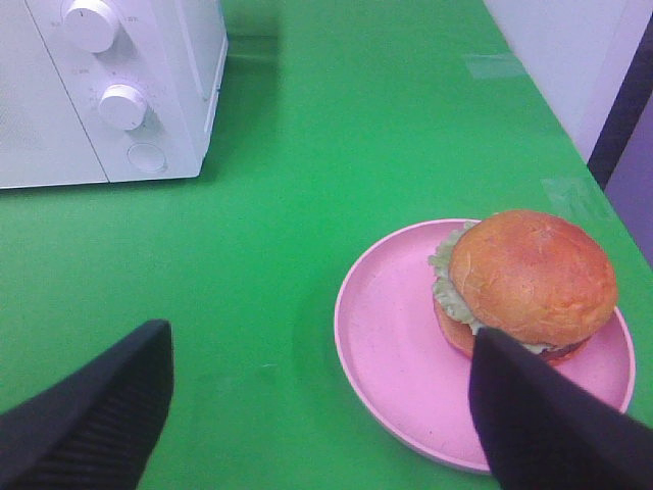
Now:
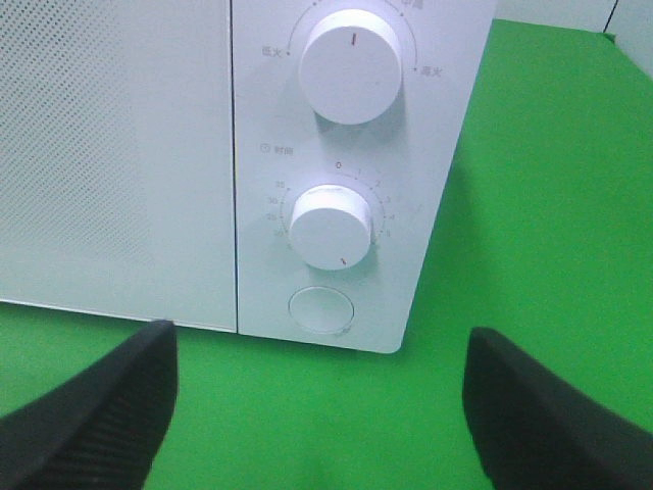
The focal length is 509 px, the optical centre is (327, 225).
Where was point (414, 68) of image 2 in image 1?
[124, 19]
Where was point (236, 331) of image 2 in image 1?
[108, 181]
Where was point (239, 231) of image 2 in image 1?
[81, 119]
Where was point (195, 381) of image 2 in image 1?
[91, 210]
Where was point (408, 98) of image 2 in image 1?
[129, 33]
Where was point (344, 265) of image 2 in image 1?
[134, 126]
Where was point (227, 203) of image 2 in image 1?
[68, 105]
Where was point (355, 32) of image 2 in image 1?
[80, 10]
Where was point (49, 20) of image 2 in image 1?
out of view
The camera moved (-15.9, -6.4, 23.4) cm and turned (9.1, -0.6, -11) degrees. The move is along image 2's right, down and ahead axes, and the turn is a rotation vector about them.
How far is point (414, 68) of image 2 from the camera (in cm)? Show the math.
Match in image 1: (124, 19)
Lens distortion: small
Without the rotation = (124, 19) rotated by (-9.1, 0.6, 11) degrees = (174, 77)
Shift in x = 174 - 414 = -240 px
Pixels from centre = 174 - 327 = -153 px
Depth = (focal length * move right - pixels from centre * move ahead) / shift = (509 * (-15.9) - (-153) * 23.4) / (-240) = (-8093.1 - (-3580.2)) / (-240) = -4512.9 / (-240) = 18.8 cm
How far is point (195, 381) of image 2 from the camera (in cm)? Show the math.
Match in image 1: (91, 210)
Lens distortion: small
Without the rotation = (91, 210) rotated by (-9.1, 0.6, 11) degrees = (97, 246)
Shift in y = 246 - 381 = -135 px
Pixels from centre = 246 - 225 = 21 px
Depth = (focal length * move down - pixels from centre * move ahead) / shift = (509 * (-6.4) - 21 * 23.4) / (-135) = (-3257.6 - 491.4) / (-135) = -3749 / (-135) = 27.8 cm
